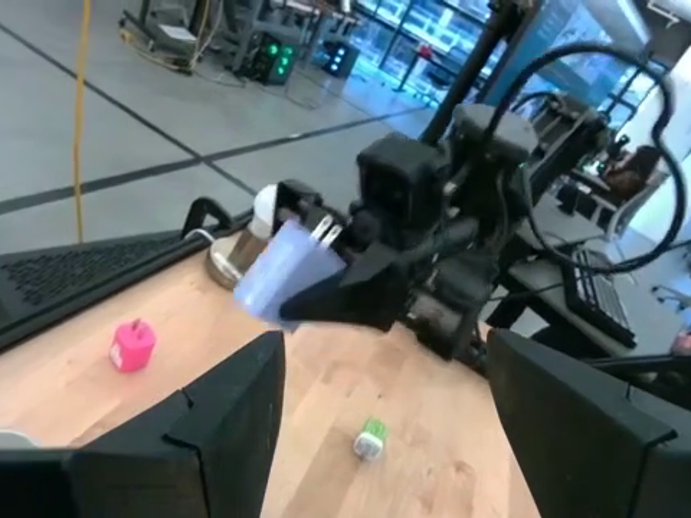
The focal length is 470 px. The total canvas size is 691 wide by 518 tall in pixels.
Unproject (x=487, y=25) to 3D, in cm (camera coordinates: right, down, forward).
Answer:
(34.3, -56.5, 112.9)

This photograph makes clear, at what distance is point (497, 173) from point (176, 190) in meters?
2.381

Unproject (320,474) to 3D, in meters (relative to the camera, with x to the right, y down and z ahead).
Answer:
(-0.026, 0.223, 0.480)

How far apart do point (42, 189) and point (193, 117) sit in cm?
154.7

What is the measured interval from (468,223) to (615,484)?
318mm

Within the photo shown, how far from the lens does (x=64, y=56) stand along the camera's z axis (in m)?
3.123

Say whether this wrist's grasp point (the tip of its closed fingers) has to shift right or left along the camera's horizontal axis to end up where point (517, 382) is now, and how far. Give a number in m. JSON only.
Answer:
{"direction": "right", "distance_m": 0.024}

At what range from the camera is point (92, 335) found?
487 millimetres

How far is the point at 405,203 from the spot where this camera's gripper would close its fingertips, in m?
0.216

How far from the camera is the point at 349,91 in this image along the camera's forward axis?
5478mm

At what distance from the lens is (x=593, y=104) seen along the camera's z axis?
4.682ft

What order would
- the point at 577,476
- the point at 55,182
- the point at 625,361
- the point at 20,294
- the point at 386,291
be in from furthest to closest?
the point at 55,182
the point at 20,294
the point at 625,361
the point at 386,291
the point at 577,476

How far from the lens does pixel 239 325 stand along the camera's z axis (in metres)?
0.602

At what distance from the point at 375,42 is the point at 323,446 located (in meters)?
5.539

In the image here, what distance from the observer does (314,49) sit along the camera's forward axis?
5.530 m

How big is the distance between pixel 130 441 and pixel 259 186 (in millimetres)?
2985

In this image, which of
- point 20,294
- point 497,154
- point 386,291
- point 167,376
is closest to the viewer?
point 386,291

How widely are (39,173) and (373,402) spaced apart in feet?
6.933

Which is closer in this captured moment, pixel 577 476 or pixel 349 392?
pixel 577 476

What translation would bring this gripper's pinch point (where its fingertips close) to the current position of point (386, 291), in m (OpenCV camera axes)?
(0.018, 0.001, 0.197)

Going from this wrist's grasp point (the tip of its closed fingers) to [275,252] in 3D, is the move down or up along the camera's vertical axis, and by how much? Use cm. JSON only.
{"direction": "up", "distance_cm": 2.4}

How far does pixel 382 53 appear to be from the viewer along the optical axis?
17.558 ft

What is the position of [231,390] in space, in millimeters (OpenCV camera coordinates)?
(-18, 21, 74)

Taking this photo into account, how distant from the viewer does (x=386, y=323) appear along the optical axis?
1.040ft

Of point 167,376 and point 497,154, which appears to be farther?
point 167,376

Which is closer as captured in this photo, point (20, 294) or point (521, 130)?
point (521, 130)

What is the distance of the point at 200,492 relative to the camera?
59mm
